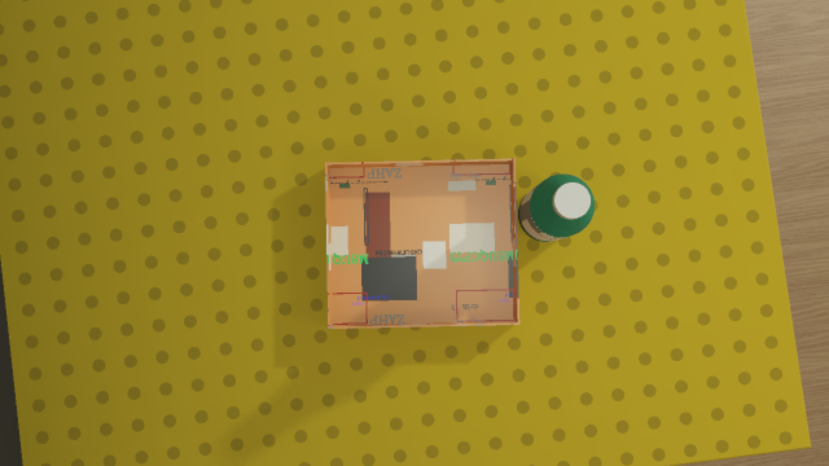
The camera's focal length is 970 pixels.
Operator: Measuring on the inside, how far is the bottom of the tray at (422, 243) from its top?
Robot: about 2.8 centimeters
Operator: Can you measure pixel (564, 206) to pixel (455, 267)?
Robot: about 18.8 centimeters
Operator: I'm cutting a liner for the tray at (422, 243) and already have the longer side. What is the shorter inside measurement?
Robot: about 15.7 centimeters
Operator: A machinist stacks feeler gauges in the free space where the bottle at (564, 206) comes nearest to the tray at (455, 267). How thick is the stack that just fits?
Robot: about 0.4 centimeters
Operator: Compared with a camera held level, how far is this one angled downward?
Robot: about 87 deg
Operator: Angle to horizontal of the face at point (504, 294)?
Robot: about 0 deg
